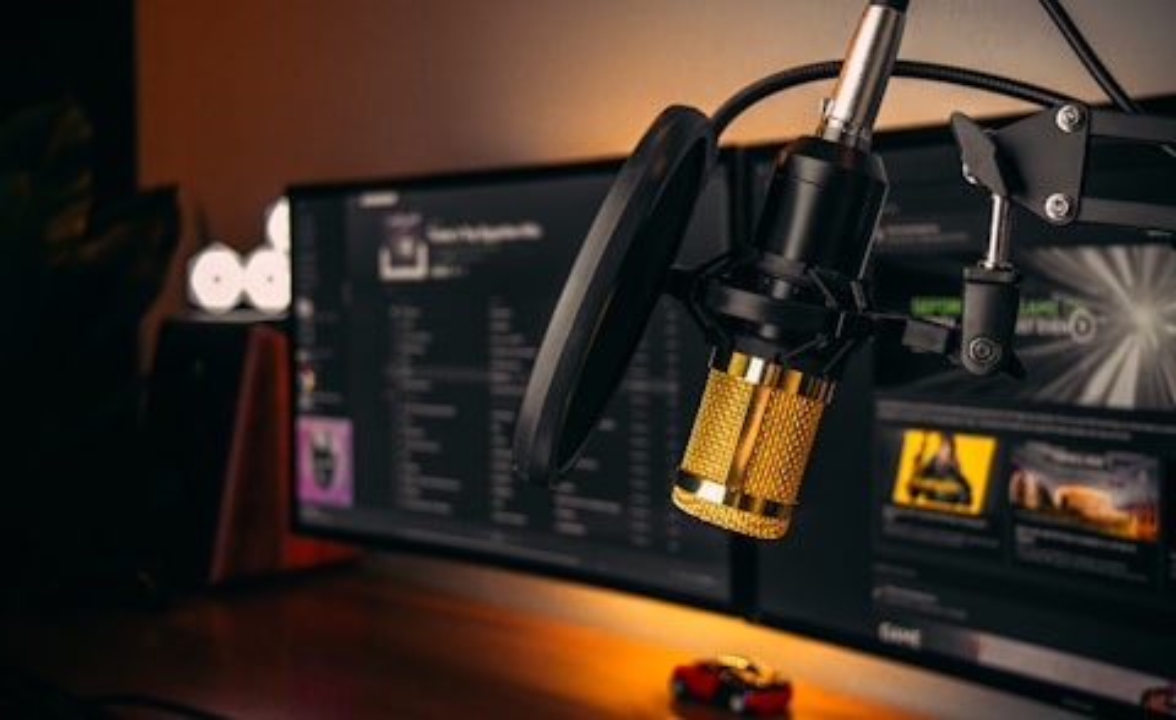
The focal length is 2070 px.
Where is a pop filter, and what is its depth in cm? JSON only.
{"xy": [611, 292], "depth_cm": 83.4}
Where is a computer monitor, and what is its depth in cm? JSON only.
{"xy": [464, 371], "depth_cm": 154.4}
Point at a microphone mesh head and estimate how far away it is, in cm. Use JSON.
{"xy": [750, 446], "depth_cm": 83.6}
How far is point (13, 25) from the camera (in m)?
2.114
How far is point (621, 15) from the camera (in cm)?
154.9
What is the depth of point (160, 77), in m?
2.160
